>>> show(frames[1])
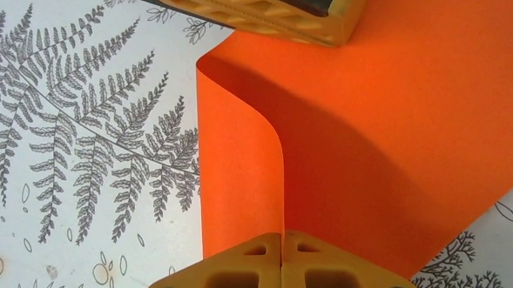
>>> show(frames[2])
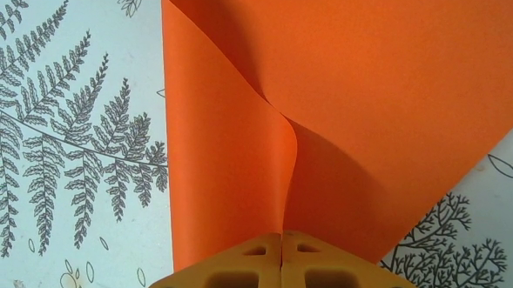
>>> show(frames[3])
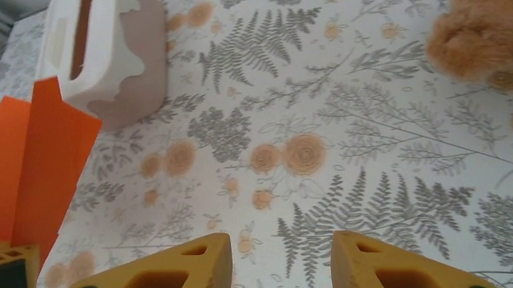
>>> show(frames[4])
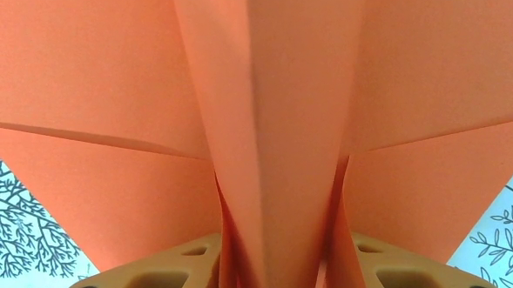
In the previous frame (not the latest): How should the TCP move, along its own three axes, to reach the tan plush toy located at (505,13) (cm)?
13.8 centimetres to the right, 4.2 centimetres up, 14.8 centimetres forward
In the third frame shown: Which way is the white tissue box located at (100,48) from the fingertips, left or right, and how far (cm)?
19.1 centimetres to the left
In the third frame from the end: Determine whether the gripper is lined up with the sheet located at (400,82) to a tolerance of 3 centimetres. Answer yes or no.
No
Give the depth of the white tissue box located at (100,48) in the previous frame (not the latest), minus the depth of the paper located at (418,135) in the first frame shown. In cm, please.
26.2 centimetres
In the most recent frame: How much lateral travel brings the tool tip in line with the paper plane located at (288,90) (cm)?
0.1 centimetres to the right
